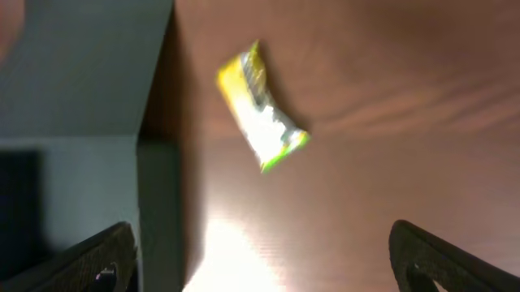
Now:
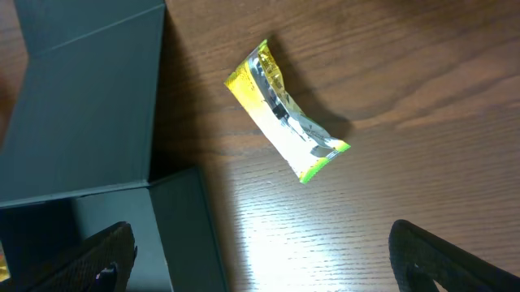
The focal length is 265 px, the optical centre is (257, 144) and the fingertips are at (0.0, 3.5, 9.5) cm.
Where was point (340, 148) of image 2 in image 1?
[301, 140]
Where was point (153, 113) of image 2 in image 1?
[152, 86]
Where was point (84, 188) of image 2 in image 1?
[76, 136]
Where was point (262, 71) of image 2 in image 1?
[251, 65]
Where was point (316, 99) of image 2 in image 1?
[289, 97]
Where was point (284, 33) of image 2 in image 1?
[272, 40]
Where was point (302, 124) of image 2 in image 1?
[275, 113]
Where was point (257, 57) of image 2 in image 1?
[248, 53]
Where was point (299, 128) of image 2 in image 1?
[273, 116]
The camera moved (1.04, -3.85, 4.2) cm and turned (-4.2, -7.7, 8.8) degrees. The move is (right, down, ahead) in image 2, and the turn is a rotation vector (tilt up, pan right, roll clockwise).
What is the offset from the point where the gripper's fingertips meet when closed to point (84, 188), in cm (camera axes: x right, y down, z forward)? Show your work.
In image 1: (76, 136)
Lens distortion: small
Corrected for the turn = (76, 136) rotated by (4.2, 7.7, -8.8) degrees = (123, 141)
Shift in y = 141 - 188 = -47 px
Pixels from centre = 141 - 144 = -3 px
Depth = (focal length · move down - pixels from centre · move ahead) / shift = (265 · (-3.85) - (-3) · 4.2) / (-47) = (-1020.25 - (-12.6)) / (-47) = -1007.65 / (-47) = 21.4 cm
Right of the camera ≈ -14.2 cm
Down from the camera ≈ 3.6 cm
From the fingertips = (right, down, depth) - fingertips = (-14.2, 3.6, 21.4) - (0.0, 3.5, 9.5) = (-14.2, 0.1, 11.9) cm
Between the fingers? no
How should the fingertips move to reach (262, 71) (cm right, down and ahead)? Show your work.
In image 1: (251, 65)
Lens distortion: small
Corrected for the turn = (251, 65) rotated by (4.2, 7.7, -8.8) degrees = (273, 42)
Shift in y = 42 - 71 = -29 px
Pixels from centre = 42 - 144 = -102 px
Depth = (focal length · move down - pixels from centre · move ahead) / shift = (265 · (-3.85) - (-102) · 4.2) / (-29) = (-1020.25 - (-428.4)) / (-29) = -591.85 / (-29) = 20.4 cm
Right of the camera = (x - centre x) · depth / focal length = (262 - 257) · 20.4 / 265 = 0.4 cm
Down from the camera = (y - centre y) · depth / focal length = (71 - 144) · 20.4 / 265 = -5.6 cm
From the fingertips = (right, down, depth) - fingertips = (0.4, -5.6, 20.4) - (0.0, 3.5, 9.5) = (0.4, -9.1, 10.9) cm
Between the fingers? no
